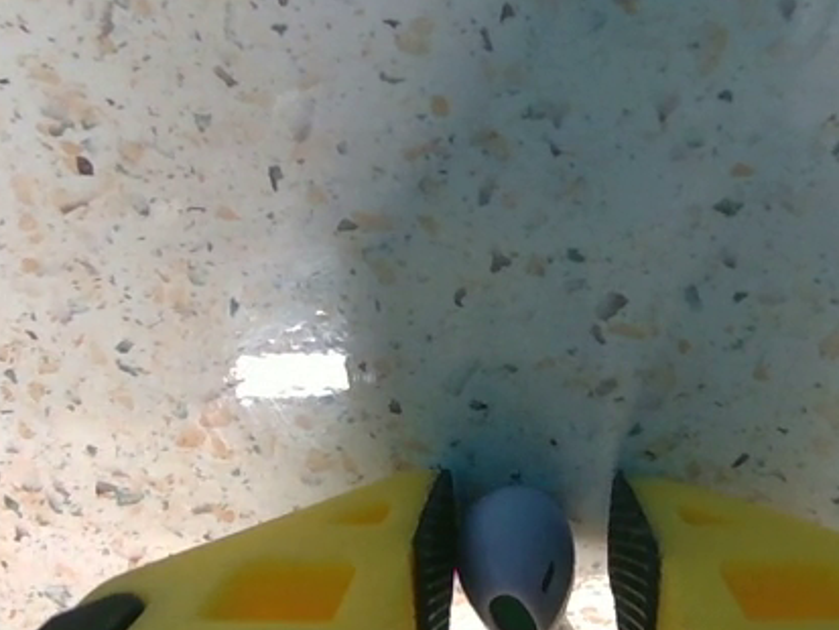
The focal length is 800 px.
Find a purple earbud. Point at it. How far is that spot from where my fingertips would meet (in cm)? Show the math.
Where the fingertips would meet: at (532, 512), depth ≈ 9.3 cm
Purple earbud: at (514, 551), depth ≈ 8.4 cm
Forward = object depth - fingertip depth = 8.4 - 9.3 = -0.9 cm
Right of the fingertips ≈ -0.2 cm
Down from the fingertips ≈ 0.1 cm
Distance = sqrt(forward^2 + right^2 + down^2) = sqrt((-0.9)^2 + (-0.2)^2 + 0.1^2) = 0.9 cm
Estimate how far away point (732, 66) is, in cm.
7.3
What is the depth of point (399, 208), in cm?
8.3
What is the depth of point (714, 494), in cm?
8.1
